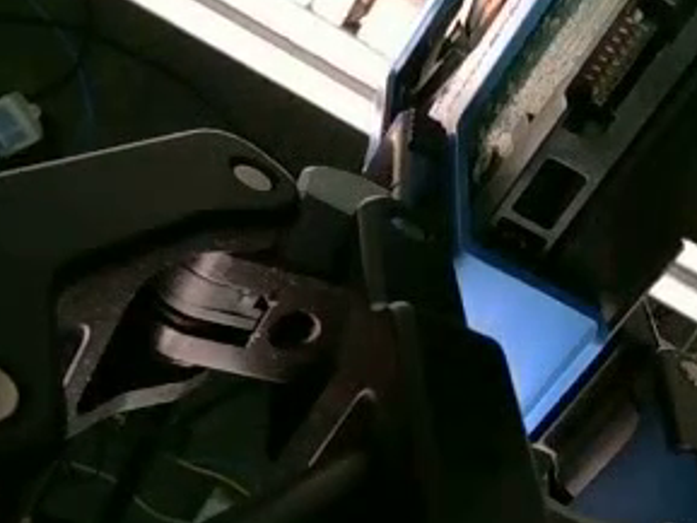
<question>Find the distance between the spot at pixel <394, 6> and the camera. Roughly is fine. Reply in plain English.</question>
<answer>Relative to the camera, the spot at pixel <394, 6> sits at a depth of 16in.</answer>
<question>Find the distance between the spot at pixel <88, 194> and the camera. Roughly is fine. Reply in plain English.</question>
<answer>Relative to the camera, the spot at pixel <88, 194> sits at a depth of 4in.</answer>
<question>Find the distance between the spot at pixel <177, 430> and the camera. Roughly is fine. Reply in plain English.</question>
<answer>Relative to the camera, the spot at pixel <177, 430> sits at a depth of 62in.</answer>
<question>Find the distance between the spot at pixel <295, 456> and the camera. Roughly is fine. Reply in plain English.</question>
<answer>Relative to the camera, the spot at pixel <295, 456> sits at a depth of 4in.</answer>
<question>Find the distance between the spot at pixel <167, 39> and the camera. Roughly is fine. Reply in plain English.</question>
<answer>Relative to the camera, the spot at pixel <167, 39> sits at a depth of 51in.</answer>
